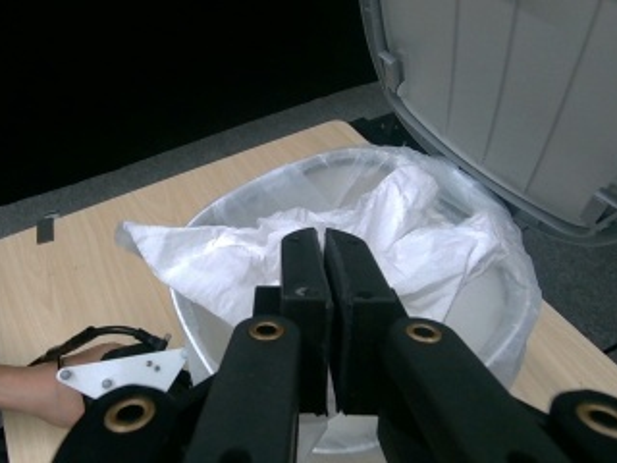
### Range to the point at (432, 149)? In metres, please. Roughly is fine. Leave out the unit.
0.3

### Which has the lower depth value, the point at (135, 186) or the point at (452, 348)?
point at (452, 348)

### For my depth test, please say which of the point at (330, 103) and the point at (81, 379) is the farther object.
point at (330, 103)

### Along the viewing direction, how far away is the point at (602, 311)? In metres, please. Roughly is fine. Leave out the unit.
1.4

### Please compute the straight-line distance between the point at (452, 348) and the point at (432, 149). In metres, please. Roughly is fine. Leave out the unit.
0.3

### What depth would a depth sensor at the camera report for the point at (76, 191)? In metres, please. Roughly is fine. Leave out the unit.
1.4

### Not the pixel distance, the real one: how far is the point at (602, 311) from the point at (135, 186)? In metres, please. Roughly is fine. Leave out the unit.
1.6

